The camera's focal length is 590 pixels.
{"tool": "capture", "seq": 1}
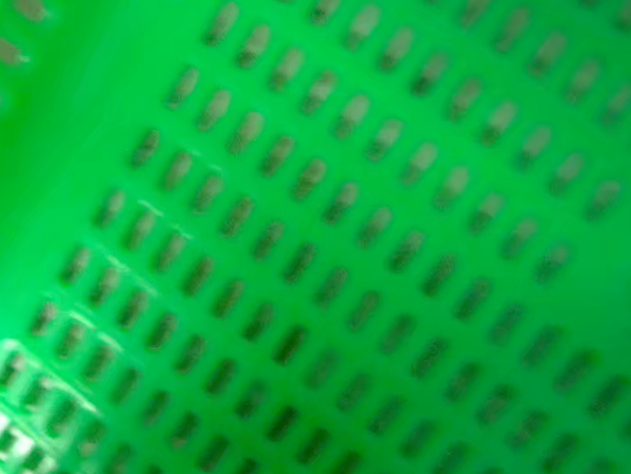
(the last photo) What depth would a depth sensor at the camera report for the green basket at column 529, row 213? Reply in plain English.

About 4.1 inches.

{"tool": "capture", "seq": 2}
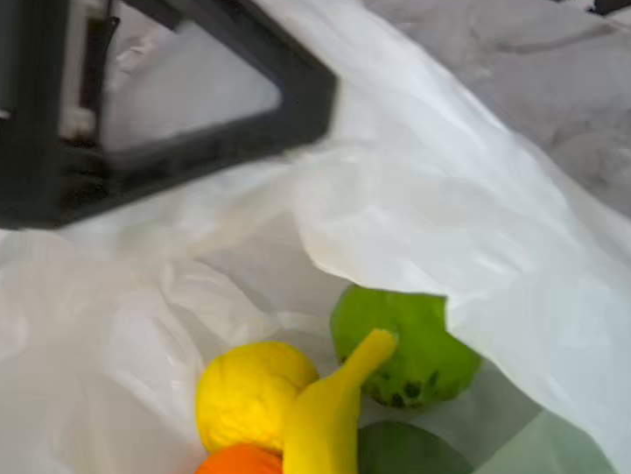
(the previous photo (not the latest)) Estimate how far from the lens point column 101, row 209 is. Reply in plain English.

Maybe 3.8 inches.

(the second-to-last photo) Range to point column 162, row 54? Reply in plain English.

I'd estimate 3.8 inches.

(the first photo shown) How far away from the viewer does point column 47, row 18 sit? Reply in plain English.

Looks like 3.2 inches.

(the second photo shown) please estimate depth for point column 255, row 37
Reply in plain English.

It's roughly 5.2 inches from the lens.

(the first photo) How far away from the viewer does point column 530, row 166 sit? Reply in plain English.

It's 4.1 inches away.

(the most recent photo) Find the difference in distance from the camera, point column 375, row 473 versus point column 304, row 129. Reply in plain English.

About 6.0 inches further away.

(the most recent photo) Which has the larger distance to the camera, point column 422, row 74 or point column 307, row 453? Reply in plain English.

Point column 307, row 453.

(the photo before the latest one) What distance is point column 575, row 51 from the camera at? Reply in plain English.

Close to 4.1 inches.

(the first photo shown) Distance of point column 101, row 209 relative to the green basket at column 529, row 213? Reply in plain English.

Straight line: 2.7 inches.

